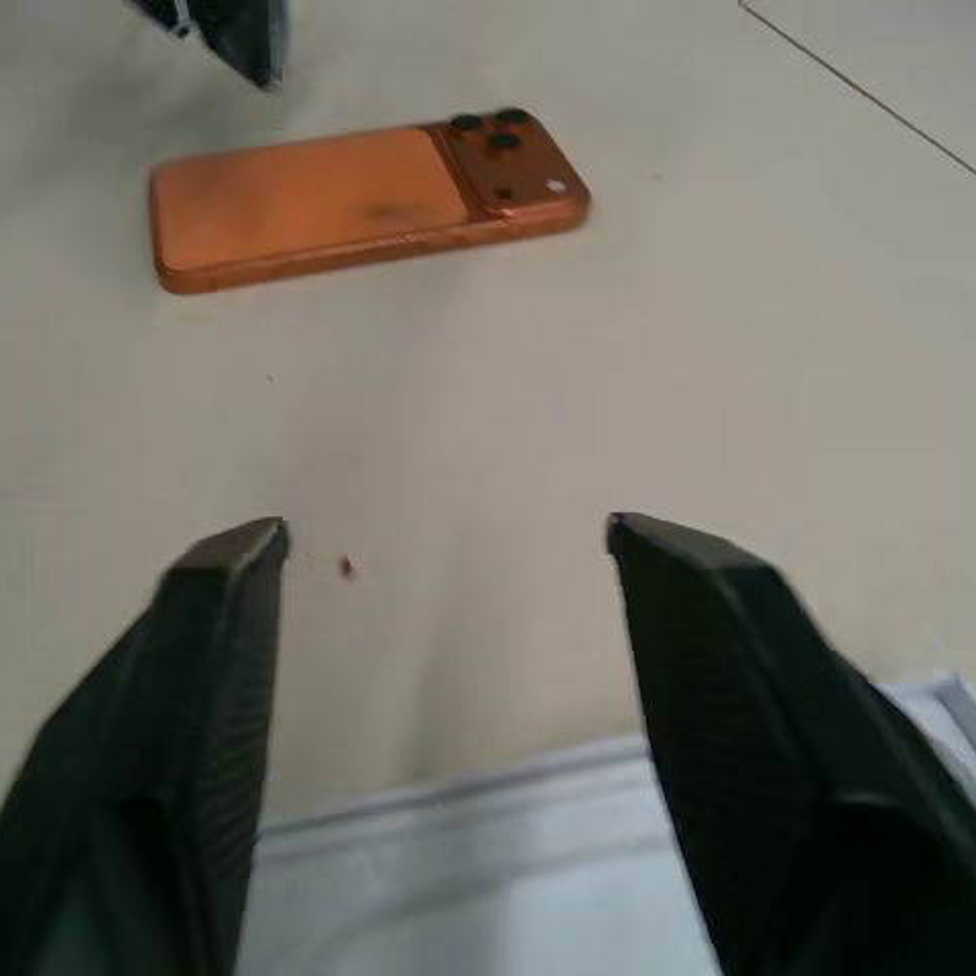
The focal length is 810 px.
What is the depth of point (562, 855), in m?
0.17
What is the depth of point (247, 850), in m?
0.08
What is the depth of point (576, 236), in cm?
32.3
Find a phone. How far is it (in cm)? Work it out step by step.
Location: (352, 194)
Opposite edges: (154, 232), (569, 162)
Apparent size = sqrt((569 - 154)^2 + (232 - 162)^2) = 421 px
True size: about 17.1 cm
Depth = focal length * true size / apparent size = 810 * 17.1 / 421 = 32.9 cm
